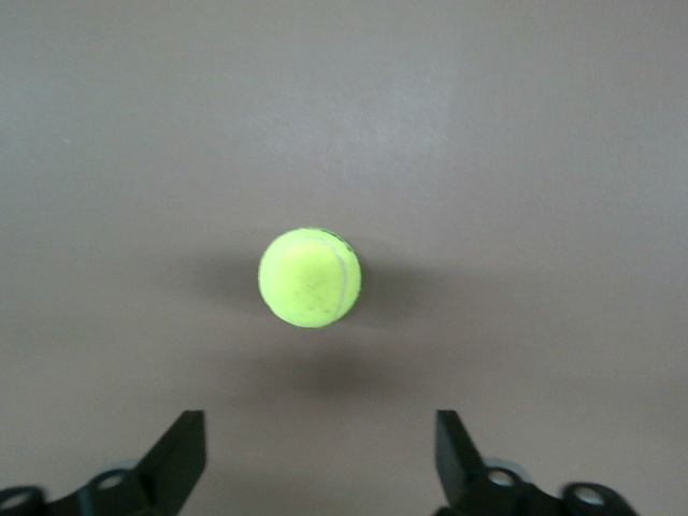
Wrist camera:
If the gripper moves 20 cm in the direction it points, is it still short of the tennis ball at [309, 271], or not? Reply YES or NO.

NO

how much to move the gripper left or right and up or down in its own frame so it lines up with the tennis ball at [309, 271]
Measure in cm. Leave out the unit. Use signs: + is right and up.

-1.4, 4.8

